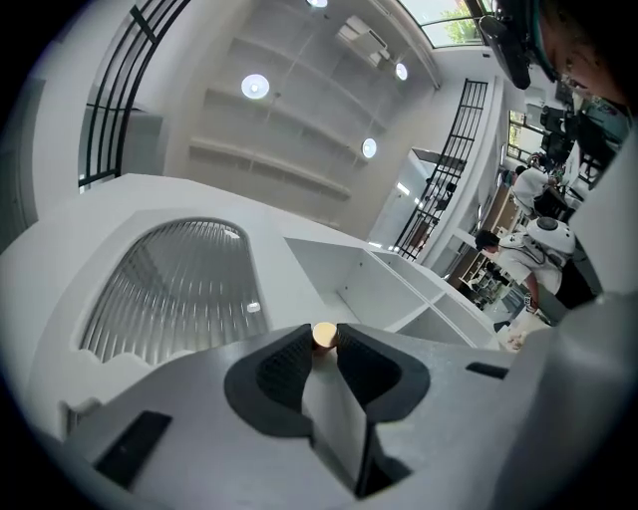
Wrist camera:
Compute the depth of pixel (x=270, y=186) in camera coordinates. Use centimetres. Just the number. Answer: 412.3
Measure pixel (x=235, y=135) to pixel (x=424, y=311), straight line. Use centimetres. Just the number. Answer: 473.9
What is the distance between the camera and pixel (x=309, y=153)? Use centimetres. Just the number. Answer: 402.7
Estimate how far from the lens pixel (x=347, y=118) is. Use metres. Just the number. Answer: 3.718
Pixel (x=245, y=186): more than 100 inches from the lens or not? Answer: Yes.
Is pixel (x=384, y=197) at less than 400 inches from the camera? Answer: Yes.
